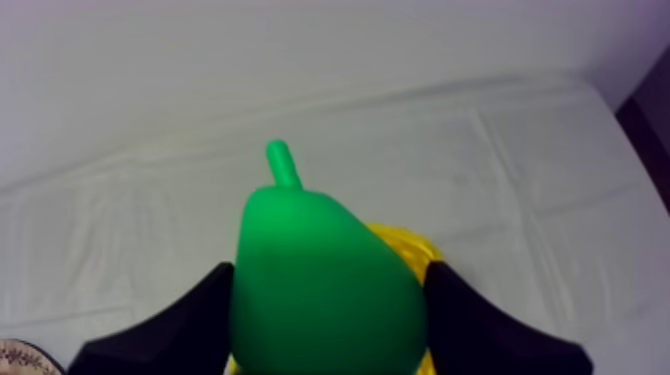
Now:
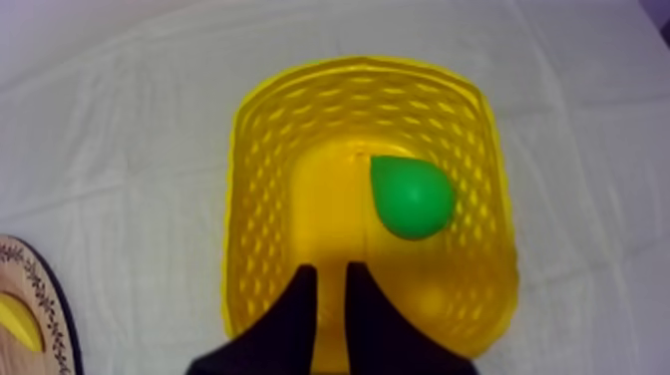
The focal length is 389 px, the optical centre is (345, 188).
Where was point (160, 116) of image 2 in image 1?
[156, 243]
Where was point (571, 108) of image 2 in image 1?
[527, 220]
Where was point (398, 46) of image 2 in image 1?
[368, 175]
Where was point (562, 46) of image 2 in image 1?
[522, 156]
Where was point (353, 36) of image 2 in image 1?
[327, 166]
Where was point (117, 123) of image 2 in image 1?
[116, 246]
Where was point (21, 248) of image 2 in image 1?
[38, 356]
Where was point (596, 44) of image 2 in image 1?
[555, 148]
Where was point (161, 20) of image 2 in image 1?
[147, 141]
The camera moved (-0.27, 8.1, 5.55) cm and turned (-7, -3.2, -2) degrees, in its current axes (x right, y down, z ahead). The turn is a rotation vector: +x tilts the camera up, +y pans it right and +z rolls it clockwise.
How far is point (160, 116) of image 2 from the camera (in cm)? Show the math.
In image 1: (156, 243)
Lens distortion: too large to triangulate
Depth by eye ≈ 36.4 cm
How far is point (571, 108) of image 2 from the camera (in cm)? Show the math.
In image 1: (527, 220)
Lens distortion: too large to triangulate
Depth by eye ≈ 35.8 cm
